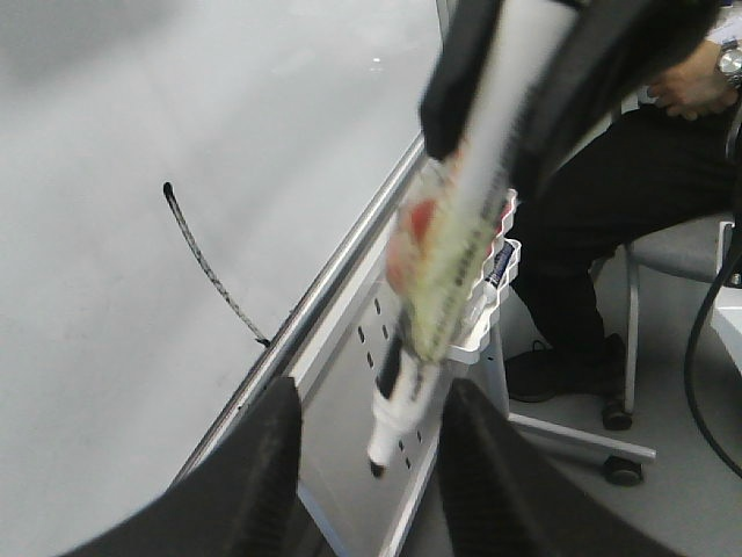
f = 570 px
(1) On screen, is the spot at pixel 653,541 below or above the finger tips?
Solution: The spot at pixel 653,541 appears below the finger tips in the picture.
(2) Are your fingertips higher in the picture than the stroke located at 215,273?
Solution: No.
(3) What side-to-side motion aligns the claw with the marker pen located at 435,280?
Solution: 1.4 cm right.
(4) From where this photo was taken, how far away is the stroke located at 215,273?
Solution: Maybe 35.7 cm.
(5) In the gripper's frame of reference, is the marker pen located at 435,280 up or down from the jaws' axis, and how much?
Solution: A correction of 2.3 cm up.
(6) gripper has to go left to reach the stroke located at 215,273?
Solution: Yes.
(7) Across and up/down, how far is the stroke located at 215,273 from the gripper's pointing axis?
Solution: Move the gripper 9.4 cm left and 6.3 cm down.
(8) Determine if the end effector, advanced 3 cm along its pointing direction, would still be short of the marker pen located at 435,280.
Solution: No.
